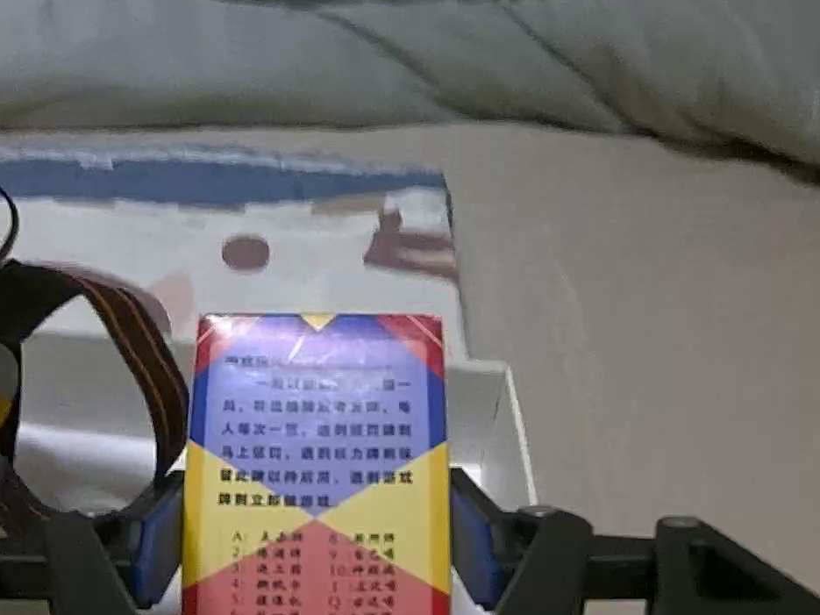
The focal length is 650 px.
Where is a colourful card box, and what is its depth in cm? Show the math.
Location: (315, 541)
Opposite edges: (186, 485), (447, 488)
Apparent size = √((447 - 186)² + (488 - 485)²) = 261 px
Physical size ≈ 5.2 cm
Depth = focal length · physical size / apparent size = 650 · 5.2 / 261 = 13.0 cm
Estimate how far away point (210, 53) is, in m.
0.482
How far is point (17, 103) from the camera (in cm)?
49.0
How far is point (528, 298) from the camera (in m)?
0.347
